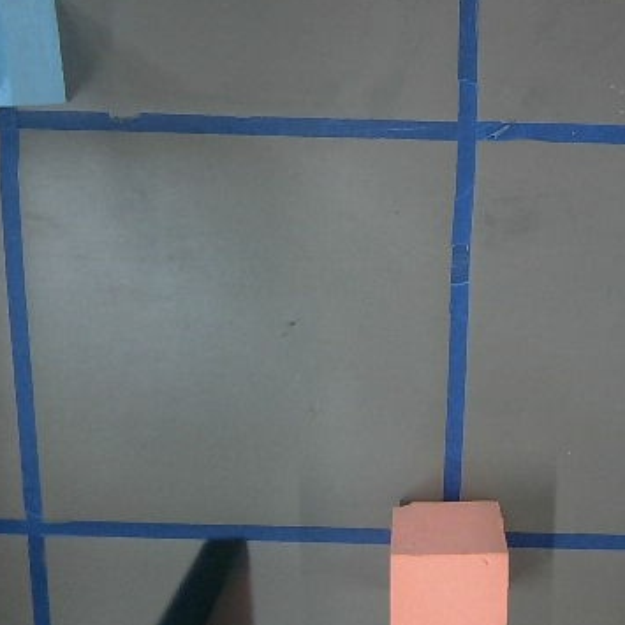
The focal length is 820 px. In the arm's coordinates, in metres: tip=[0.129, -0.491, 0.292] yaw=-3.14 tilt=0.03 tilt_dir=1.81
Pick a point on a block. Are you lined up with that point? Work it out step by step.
Block: at (448, 546)
Going straight down, the gripper lands at: (455, 293)
Error right in the image ≈ -0.007 m
Error up in the image ≈ -0.123 m
Image right, in the arm's axes = (cos(yaw), sin(yaw)) = (cos(-3.14), sin(-3.14)) = (-1.000, -0.002)
Image up, in the arm's axes = (-sin(yaw), cos(yaw)) = (0.002, -1.000)
Move = error right × image right + error up × image up = -0.007 × (-1.000, -0.002) + (-0.123) × (0.002, -1.000) = (0.007, 0.123) m
New position = tip + move = (0.129, -0.491) + (0.007, 0.123) = (0.136, -0.368) m
Length of the move = √(0.007² + 0.123²) = 0.123 m
Lined up (within 0.02 m)? 0.123 ≥ 0.02, so no
